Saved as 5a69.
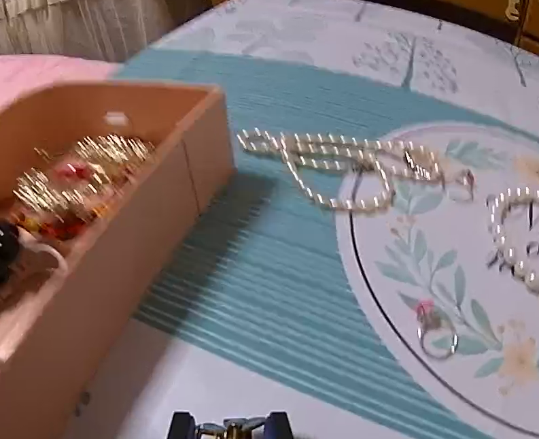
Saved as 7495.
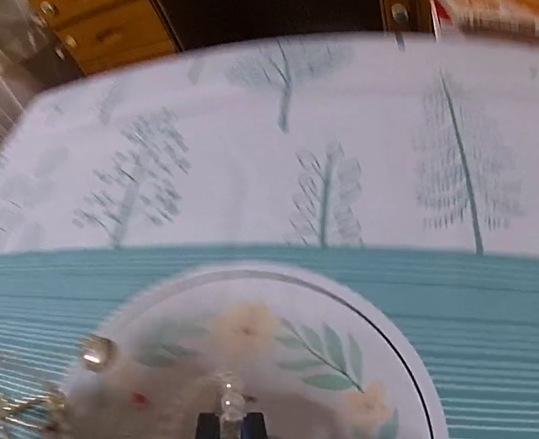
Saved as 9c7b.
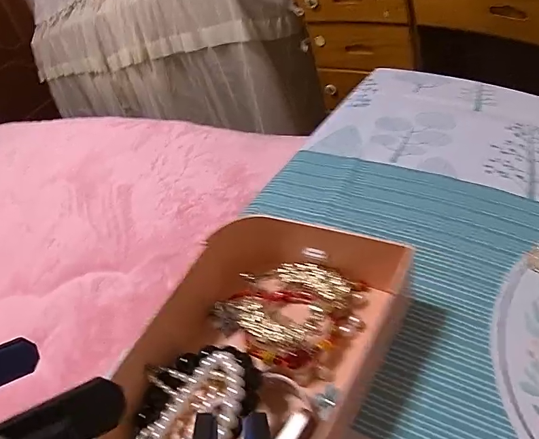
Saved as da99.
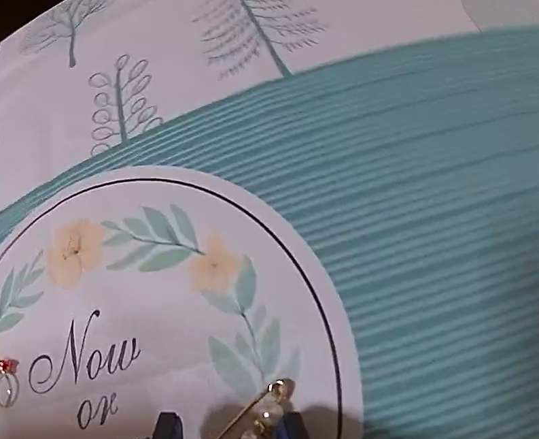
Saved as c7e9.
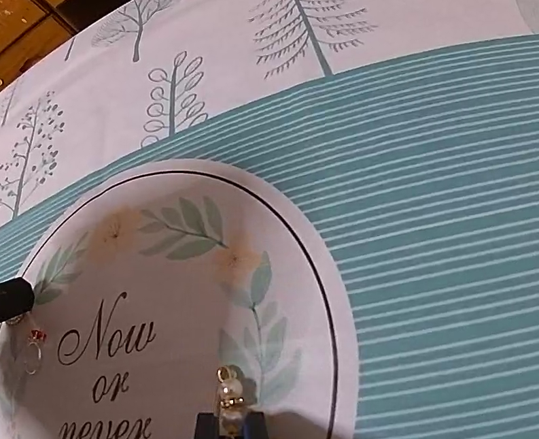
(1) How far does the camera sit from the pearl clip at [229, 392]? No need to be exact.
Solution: approx. 0.13 m
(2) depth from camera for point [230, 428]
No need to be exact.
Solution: approx. 0.12 m
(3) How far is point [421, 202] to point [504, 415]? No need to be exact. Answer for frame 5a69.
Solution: approx. 0.11 m
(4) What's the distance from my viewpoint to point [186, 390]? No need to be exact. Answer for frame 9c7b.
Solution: approx. 0.23 m
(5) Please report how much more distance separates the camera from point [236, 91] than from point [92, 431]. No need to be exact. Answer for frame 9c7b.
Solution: approx. 1.25 m
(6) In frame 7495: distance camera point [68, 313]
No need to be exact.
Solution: approx. 0.23 m
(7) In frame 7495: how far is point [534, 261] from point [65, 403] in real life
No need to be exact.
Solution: approx. 0.26 m
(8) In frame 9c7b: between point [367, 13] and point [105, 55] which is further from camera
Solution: point [105, 55]
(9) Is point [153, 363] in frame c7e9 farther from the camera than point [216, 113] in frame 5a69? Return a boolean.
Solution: false
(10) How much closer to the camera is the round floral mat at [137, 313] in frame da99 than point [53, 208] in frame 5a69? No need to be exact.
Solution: 0.02 m
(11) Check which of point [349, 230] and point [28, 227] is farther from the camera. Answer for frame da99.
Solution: point [28, 227]
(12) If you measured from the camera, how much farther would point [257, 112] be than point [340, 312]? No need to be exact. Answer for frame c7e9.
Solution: approx. 0.06 m
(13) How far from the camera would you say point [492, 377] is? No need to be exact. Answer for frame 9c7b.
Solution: approx. 0.20 m
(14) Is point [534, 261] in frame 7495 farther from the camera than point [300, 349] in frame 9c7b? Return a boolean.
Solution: false
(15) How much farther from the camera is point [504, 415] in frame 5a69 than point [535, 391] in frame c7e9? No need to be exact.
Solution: 0.03 m
